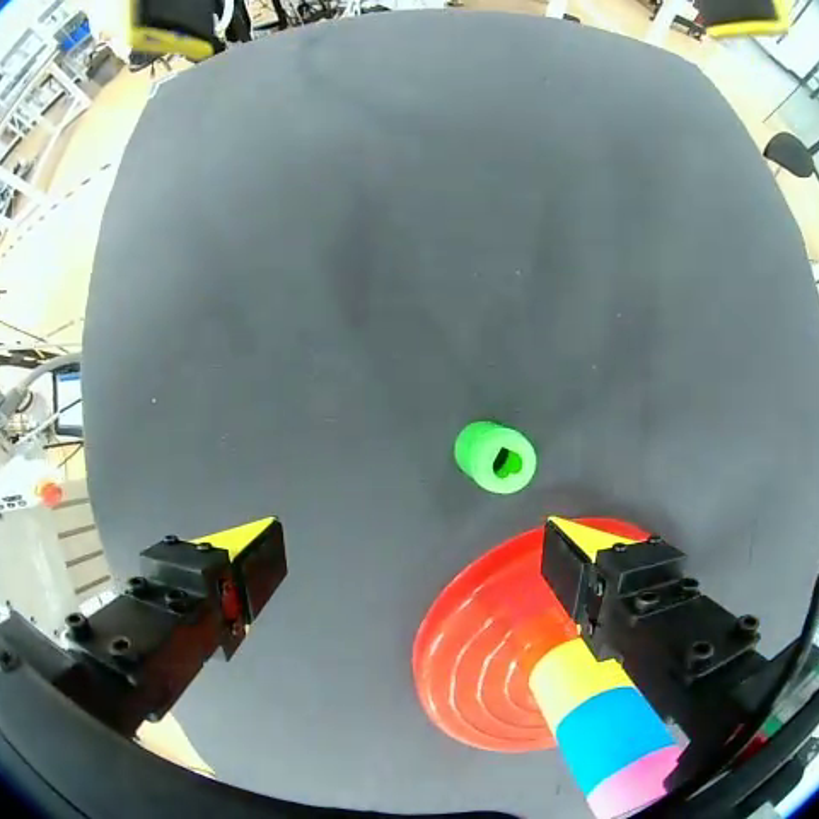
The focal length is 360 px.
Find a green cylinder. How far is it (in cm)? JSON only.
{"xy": [493, 453], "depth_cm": 12.2}
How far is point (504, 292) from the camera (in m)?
0.179
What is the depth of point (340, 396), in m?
0.176
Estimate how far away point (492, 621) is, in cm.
14.6
